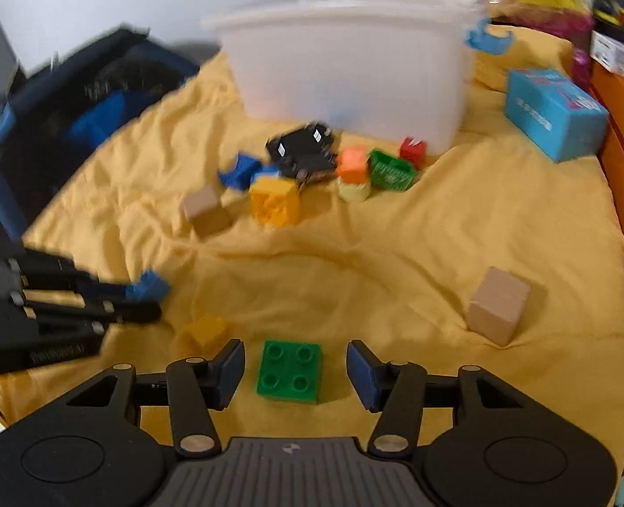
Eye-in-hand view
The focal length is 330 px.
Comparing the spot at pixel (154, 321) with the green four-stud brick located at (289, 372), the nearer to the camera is the green four-stud brick located at (289, 372).
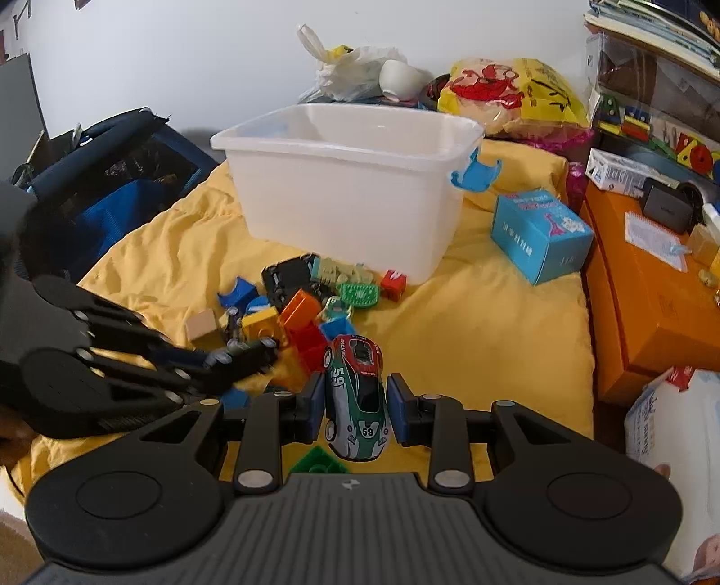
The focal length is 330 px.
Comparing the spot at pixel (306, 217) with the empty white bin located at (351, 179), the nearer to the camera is the empty white bin located at (351, 179).
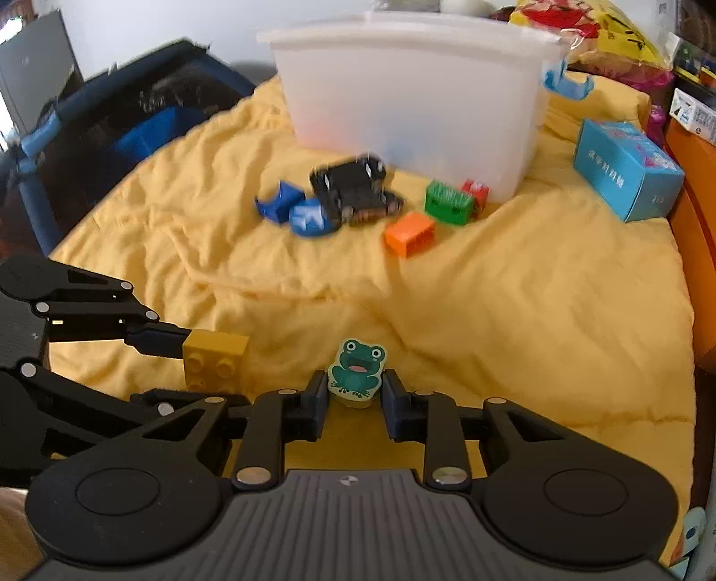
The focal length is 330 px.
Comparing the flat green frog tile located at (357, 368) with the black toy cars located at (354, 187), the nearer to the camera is the flat green frog tile.
